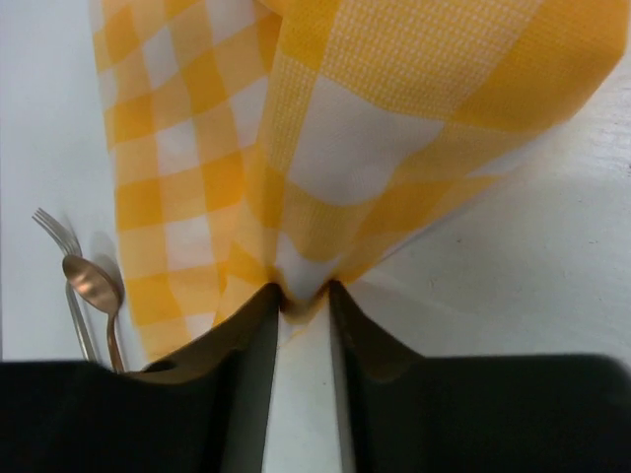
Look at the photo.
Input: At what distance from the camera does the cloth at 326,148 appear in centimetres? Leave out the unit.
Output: 10.9
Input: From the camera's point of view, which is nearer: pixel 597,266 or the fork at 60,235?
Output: pixel 597,266
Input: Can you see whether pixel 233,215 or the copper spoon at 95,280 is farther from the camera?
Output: copper spoon at 95,280
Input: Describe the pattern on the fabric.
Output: Yellow and white checks
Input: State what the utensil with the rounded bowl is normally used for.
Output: A spoon is normally used for scooping, stirring or eating food.
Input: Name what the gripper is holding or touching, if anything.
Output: A yellow and white cloth
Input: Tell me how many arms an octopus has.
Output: An octopus has eight arms.
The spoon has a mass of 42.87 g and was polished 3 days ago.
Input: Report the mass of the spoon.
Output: The spoon has a mass of 42.87 g.
